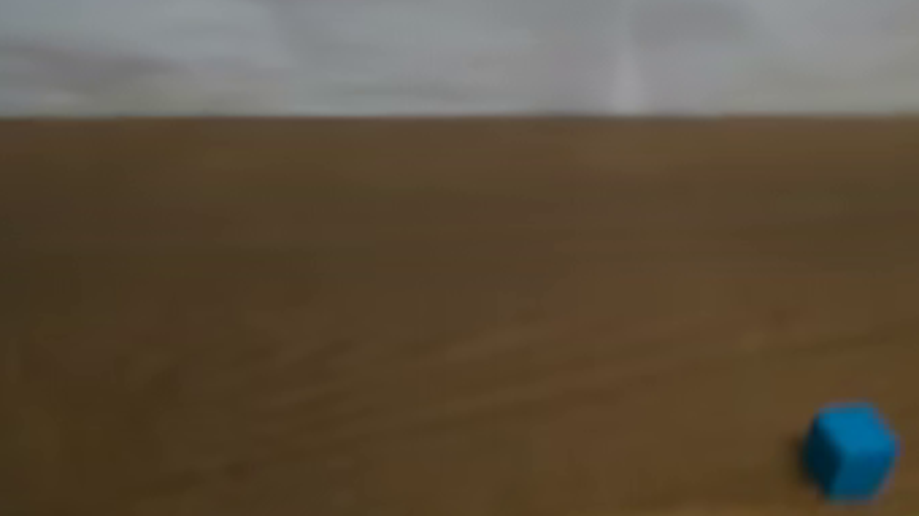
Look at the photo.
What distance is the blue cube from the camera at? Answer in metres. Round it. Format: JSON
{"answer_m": 0.36}
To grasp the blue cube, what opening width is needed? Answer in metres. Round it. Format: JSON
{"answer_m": 0.04}
